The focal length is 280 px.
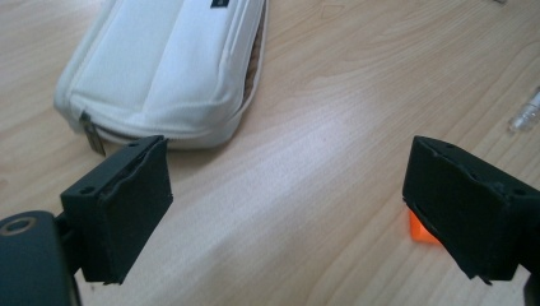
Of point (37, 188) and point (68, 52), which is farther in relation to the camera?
point (68, 52)

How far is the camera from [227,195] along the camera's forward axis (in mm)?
178

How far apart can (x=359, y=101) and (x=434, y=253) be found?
4.70 inches

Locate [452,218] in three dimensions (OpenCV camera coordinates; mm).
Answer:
(51, 18, 77)

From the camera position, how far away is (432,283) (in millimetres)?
163

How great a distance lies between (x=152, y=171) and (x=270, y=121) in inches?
5.07

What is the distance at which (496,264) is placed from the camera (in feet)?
0.21

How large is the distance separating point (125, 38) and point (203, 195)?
11.6 cm

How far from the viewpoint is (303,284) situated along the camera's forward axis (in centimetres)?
15.8

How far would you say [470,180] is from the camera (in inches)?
2.78

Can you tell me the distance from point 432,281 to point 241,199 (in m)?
0.12

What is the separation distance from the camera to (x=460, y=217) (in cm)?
7.4

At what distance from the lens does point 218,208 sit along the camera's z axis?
0.571ft

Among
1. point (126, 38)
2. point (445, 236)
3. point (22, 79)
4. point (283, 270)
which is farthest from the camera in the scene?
point (22, 79)

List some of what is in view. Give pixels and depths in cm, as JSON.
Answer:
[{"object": "white pouch", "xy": [172, 63], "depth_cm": 17.1}]

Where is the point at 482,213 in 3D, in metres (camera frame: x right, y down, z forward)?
(0.052, 0.015, 0.067)

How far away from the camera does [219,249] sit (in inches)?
6.42
